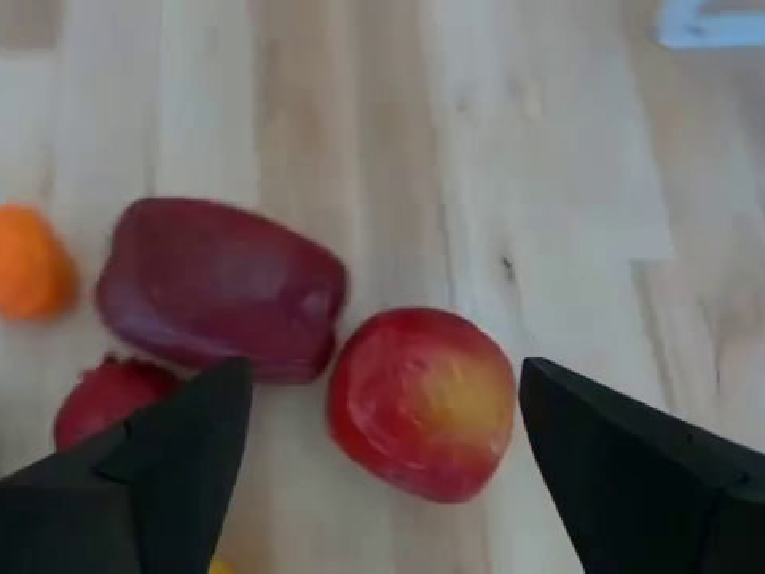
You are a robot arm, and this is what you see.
The breadth of the red fruit located at (421, 404) is about 5.5 centimetres.
The estimated depth of the red fruit located at (421, 404) from the camera is 14.6 centimetres.
